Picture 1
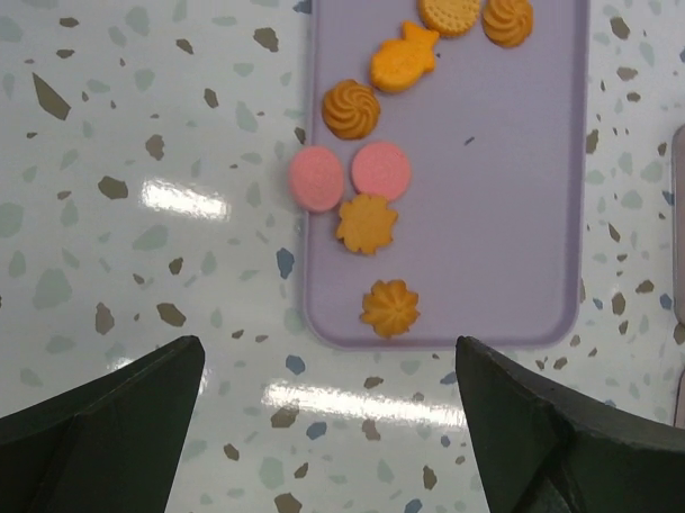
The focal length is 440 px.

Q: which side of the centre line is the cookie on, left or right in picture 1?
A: Right.
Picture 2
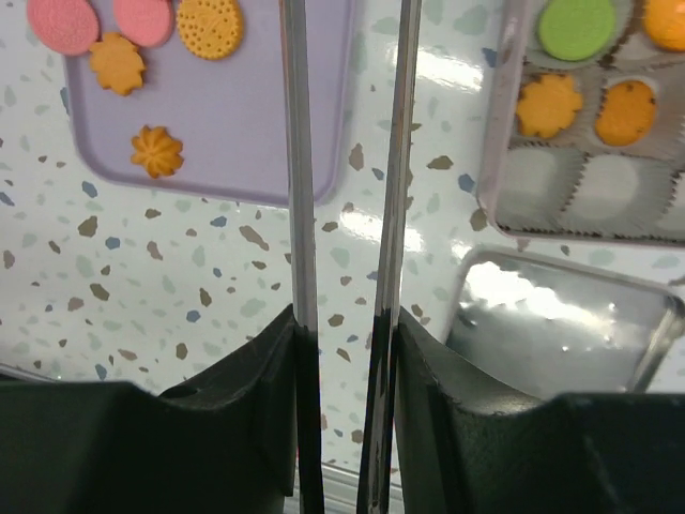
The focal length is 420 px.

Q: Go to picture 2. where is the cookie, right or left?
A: Left.
